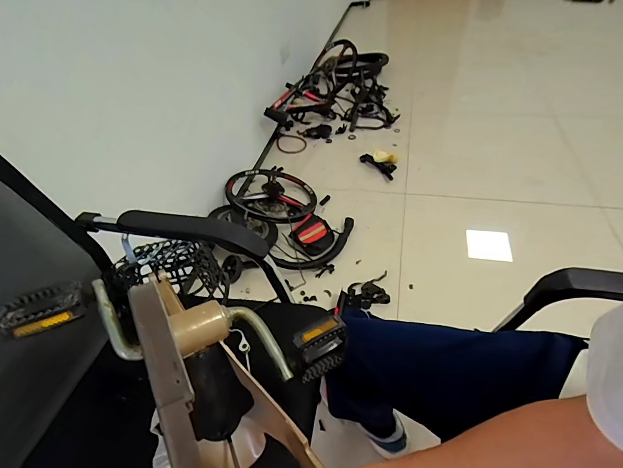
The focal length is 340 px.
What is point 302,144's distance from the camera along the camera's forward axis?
77.91 inches

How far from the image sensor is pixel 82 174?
1.809 m

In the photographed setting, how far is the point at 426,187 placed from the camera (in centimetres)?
161.2

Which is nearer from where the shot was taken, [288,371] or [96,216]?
[288,371]

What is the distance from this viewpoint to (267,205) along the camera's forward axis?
1552 millimetres

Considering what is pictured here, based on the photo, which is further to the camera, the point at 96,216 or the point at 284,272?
the point at 284,272

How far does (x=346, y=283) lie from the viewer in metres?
1.286

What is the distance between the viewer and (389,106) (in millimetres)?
2132

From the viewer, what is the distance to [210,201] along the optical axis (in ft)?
7.137

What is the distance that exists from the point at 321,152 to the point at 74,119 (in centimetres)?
122.2

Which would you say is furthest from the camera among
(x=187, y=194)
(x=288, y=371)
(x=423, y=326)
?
(x=187, y=194)

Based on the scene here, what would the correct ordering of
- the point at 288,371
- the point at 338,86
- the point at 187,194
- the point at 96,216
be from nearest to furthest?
the point at 288,371, the point at 96,216, the point at 187,194, the point at 338,86

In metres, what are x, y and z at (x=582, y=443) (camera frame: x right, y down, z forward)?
(0.246, 0.189, 0.309)

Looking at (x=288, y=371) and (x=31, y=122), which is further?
(x=31, y=122)

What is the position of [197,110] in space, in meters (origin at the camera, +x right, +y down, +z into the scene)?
(-0.571, -0.619, 1.715)

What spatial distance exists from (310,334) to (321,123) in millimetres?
1820

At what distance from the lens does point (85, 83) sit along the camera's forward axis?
5.038ft

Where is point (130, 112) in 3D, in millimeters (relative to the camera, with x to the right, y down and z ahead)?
(-887, -595, 1681)

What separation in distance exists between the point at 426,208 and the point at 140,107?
1470 millimetres

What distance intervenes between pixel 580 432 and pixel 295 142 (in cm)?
185.0

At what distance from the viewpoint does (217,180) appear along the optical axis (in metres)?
2.108

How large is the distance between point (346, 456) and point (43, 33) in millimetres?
1980

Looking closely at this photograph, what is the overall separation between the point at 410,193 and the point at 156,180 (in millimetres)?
1422
